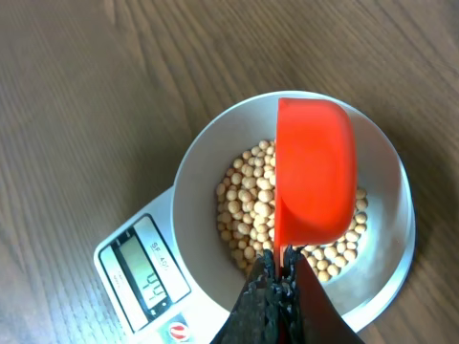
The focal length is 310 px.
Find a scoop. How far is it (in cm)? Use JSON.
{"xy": [316, 141], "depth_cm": 9.9}
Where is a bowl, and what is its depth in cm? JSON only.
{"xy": [362, 290], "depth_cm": 14.4}
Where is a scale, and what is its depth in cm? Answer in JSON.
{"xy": [166, 313], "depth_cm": 21.4}
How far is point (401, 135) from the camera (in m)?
0.236
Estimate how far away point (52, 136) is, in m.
0.291
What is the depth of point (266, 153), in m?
0.196
